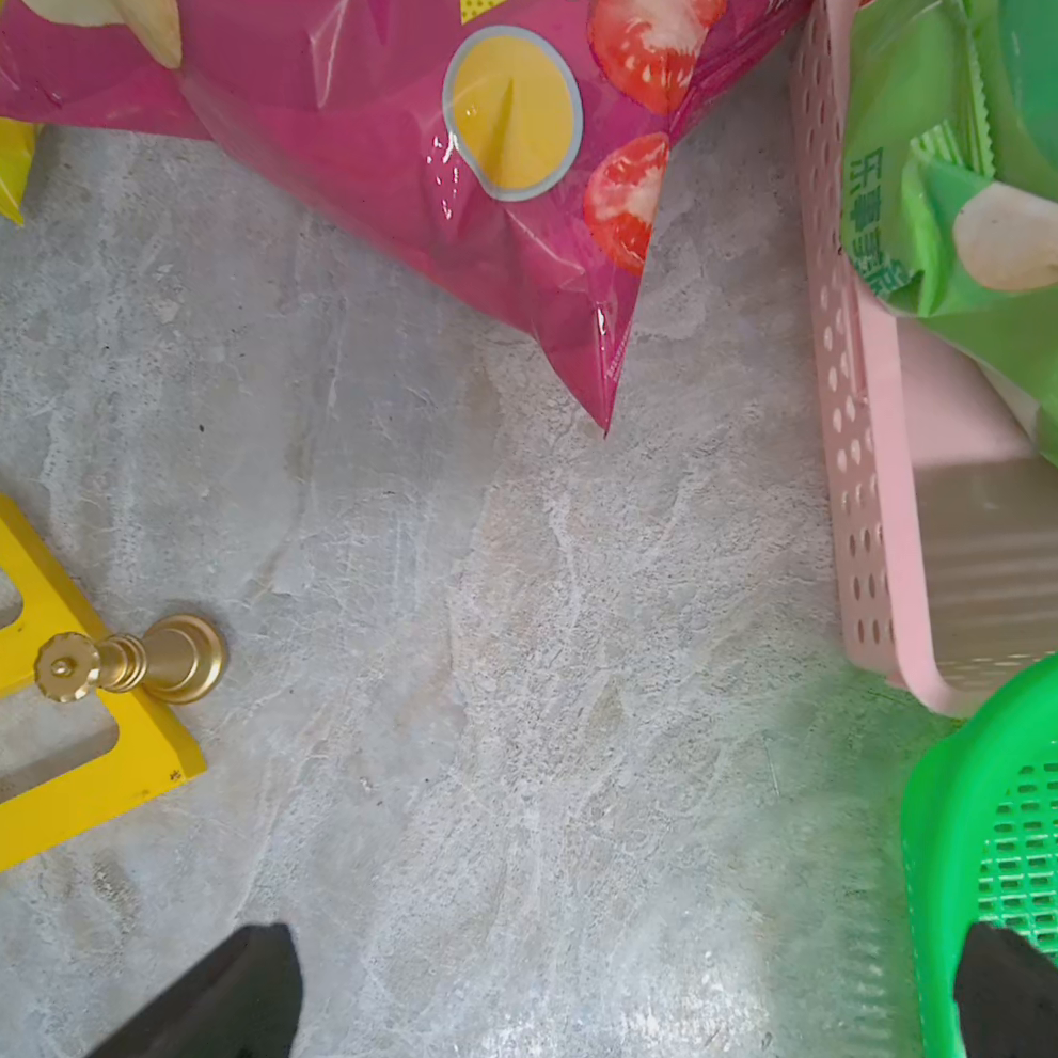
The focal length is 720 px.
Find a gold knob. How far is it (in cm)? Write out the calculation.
Pixel: (170, 659)
Opposite edges: (37, 658), (225, 658)
Apparent span = 225 - 37 = 188 px
Real span ~ 5.9 cm
Distance = focal length * real span / apparent span = 720 * 5.9 / 188 = 22.6 cm
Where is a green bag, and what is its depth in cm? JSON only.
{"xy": [1045, 72], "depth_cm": 15.6}
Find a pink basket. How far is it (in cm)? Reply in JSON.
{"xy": [989, 570], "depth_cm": 28.7}
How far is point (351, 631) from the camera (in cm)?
26.8
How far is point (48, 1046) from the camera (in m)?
0.248
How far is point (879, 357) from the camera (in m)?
0.208
